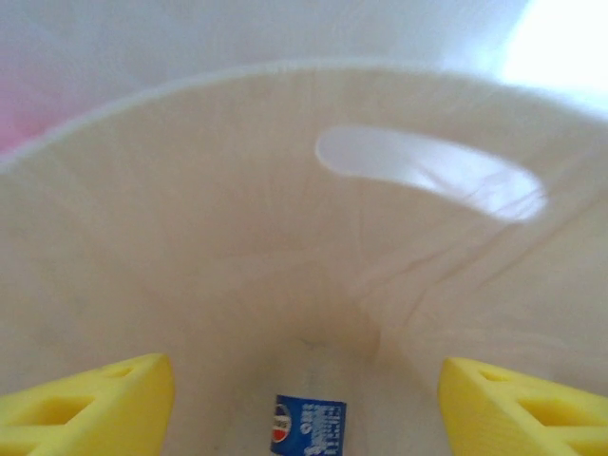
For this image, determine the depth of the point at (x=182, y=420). 26.7cm.
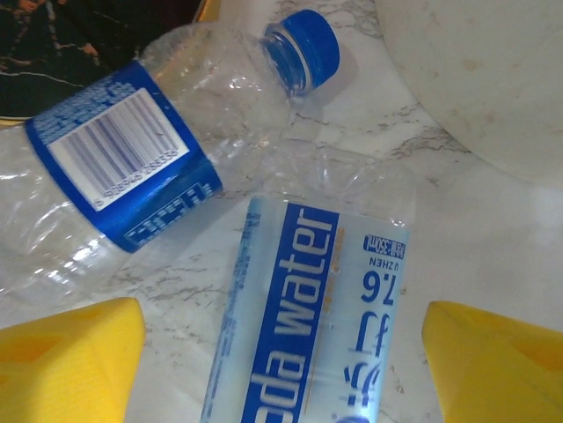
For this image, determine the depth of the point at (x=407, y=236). 11.0cm.
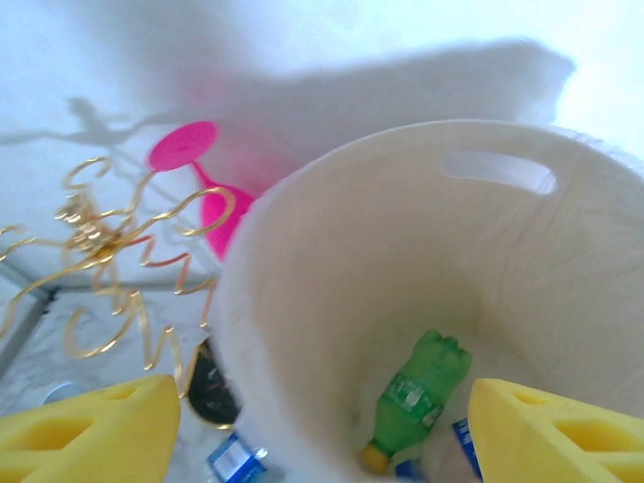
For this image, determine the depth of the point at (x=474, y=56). 33.1cm.
